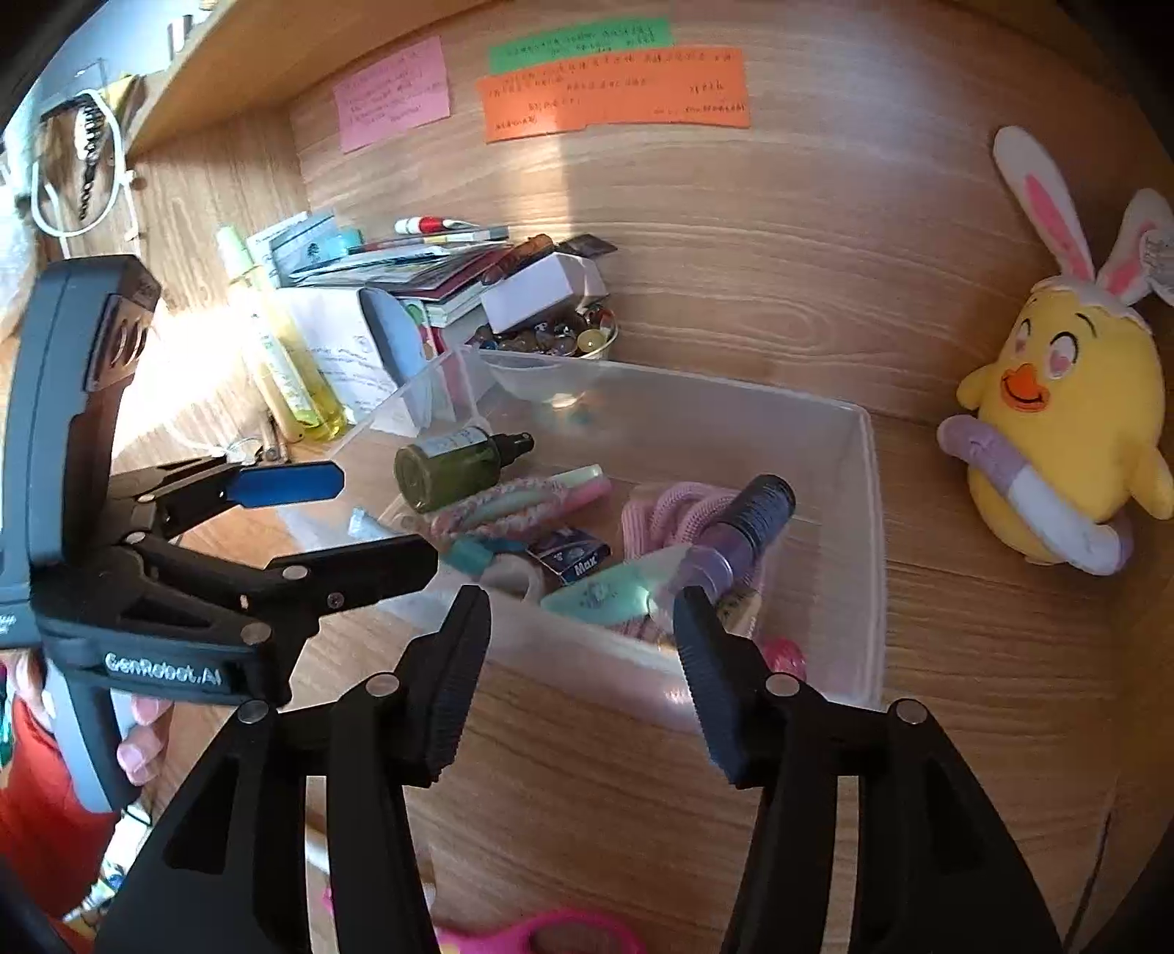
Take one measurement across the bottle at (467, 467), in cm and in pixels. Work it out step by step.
Real span ≈ 3.7 cm
Endpoints: (454, 433), (477, 491)
Apparent span = √((477 − 454)² + (491 − 433)²) = 62 px
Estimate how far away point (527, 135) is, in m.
0.276
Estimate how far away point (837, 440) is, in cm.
21.1
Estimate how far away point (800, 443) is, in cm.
22.3
